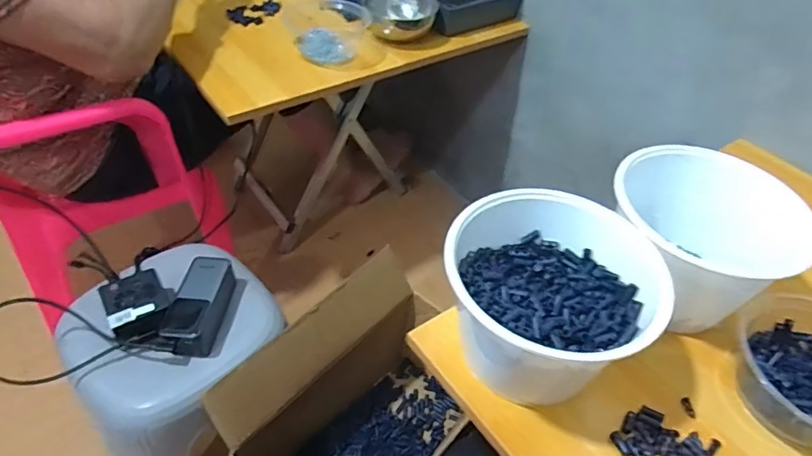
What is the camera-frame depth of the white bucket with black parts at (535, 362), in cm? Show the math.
Edge pixels: (452, 291), (675, 291)
Real size across the line of sight: about 18.9 cm
Size in the image = 675 - 452 = 223 px
Focal length: about 520 px
Distance from the camera = focal length * real size / size in the image = 520 * 18.9 / 223 = 44.1 cm
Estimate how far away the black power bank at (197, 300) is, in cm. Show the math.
Edge pixels: (217, 257), (179, 355)
Real size across the line of sight: about 14.0 cm
Size in the image = sqrt((217 - 179)^2 + (355 - 257)^2) = 105 px
Distance from the camera = focal length * real size / size in the image = 520 * 14.0 / 105 = 69.3 cm
